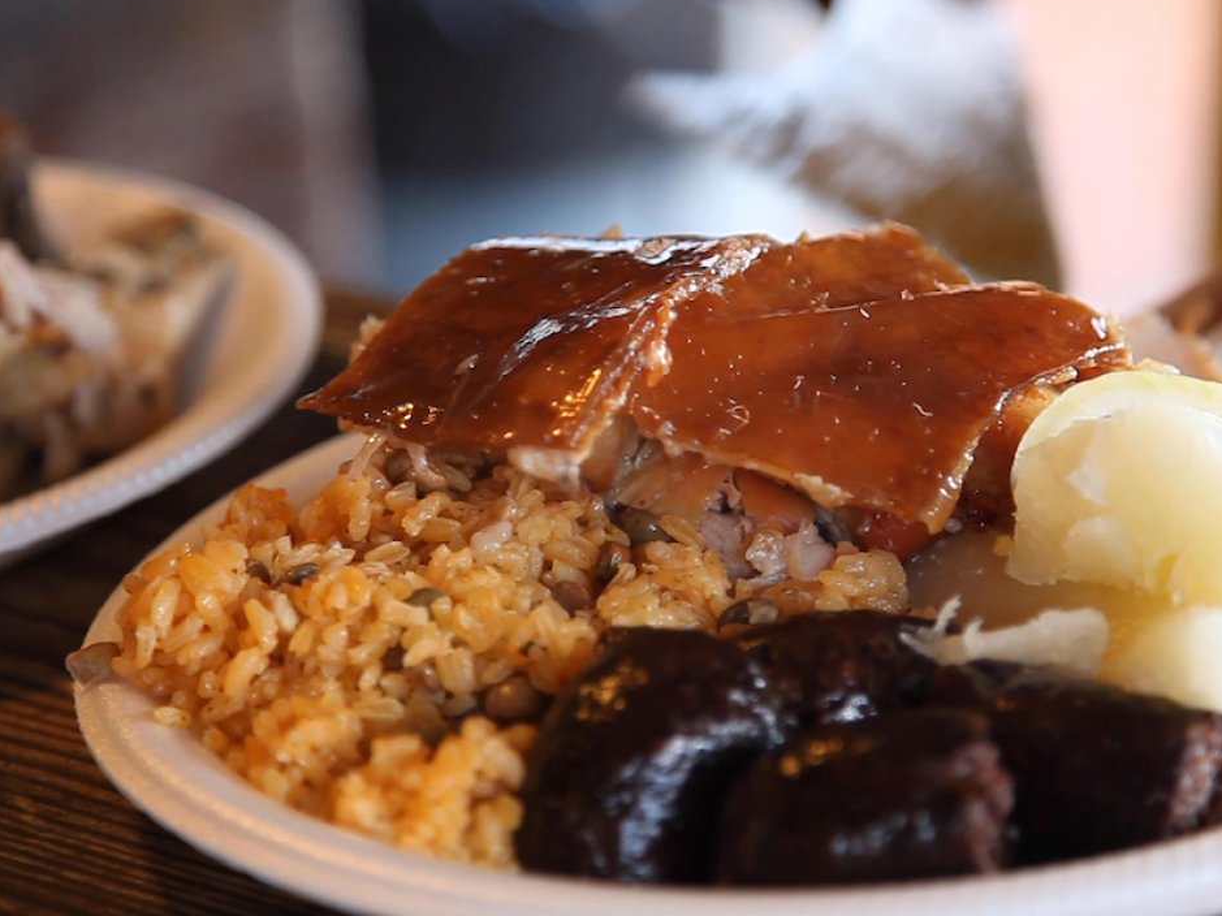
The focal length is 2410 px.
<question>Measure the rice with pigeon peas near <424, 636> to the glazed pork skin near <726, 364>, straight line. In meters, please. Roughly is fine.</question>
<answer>0.07</answer>
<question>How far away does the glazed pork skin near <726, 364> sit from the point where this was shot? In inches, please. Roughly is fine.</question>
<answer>16</answer>
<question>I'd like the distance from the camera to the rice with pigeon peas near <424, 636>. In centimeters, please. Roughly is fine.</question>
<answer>38</answer>
